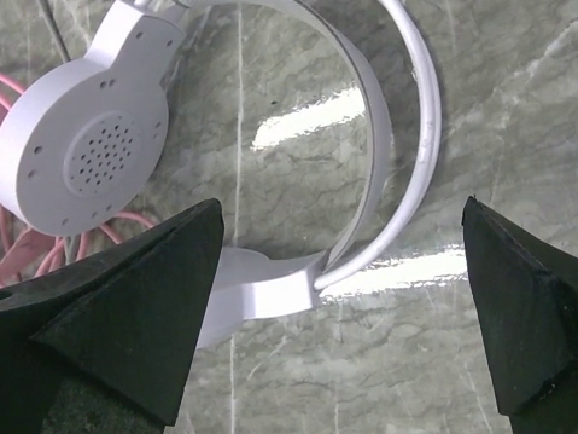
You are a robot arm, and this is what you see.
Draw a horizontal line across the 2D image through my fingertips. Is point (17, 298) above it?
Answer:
no
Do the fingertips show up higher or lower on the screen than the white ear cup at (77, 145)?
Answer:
lower
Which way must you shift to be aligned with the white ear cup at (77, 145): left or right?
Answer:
left
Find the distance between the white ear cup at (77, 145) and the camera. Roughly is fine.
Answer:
23 cm
